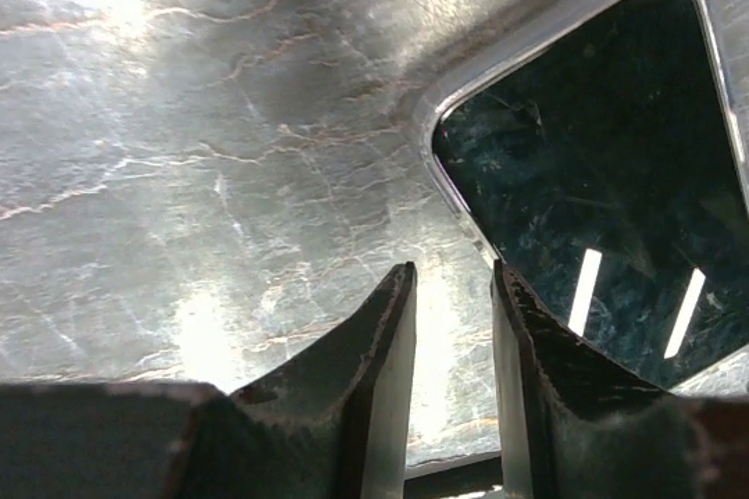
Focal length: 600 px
What is the Euclidean distance from the gripper fingertips to the phone?
=> 4.4 centimeters
